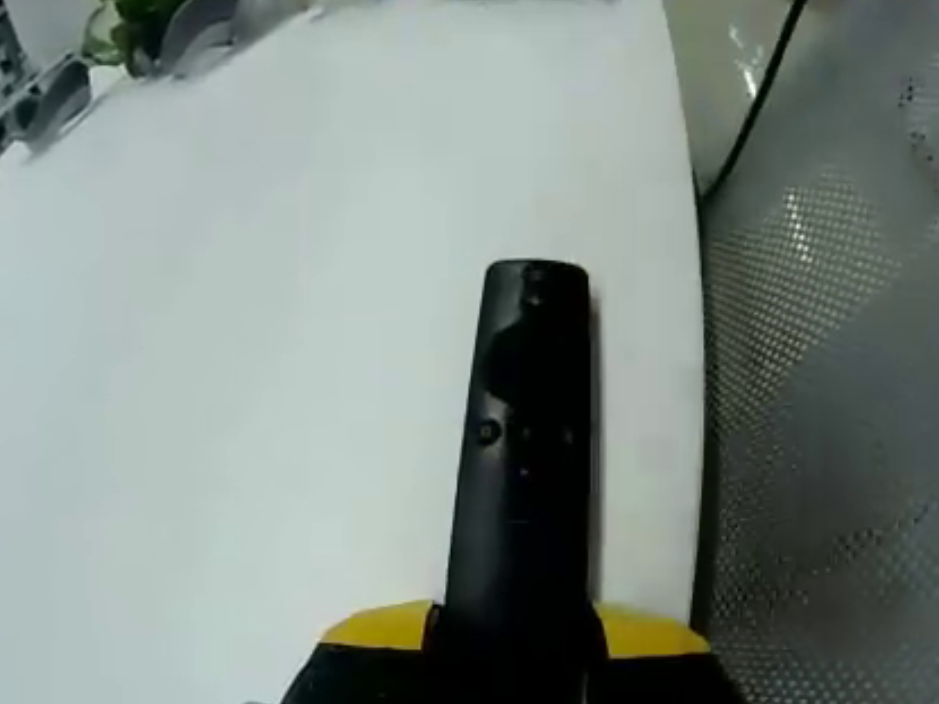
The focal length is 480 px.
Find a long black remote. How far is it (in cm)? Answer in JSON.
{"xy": [510, 632], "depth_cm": 10.0}
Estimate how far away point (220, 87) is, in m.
0.31
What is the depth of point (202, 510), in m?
0.14
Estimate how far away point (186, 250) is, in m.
0.20
